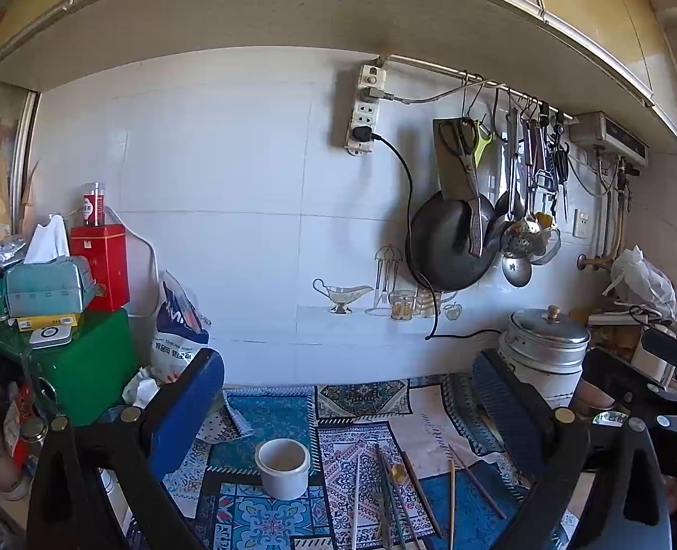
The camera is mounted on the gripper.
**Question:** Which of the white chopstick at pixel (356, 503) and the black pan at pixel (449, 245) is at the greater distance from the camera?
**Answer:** It would be the black pan.

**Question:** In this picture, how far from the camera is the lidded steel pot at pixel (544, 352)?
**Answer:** I'd say 52.2 cm.

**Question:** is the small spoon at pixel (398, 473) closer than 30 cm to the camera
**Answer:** No.

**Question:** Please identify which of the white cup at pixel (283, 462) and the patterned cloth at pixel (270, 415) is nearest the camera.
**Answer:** the white cup

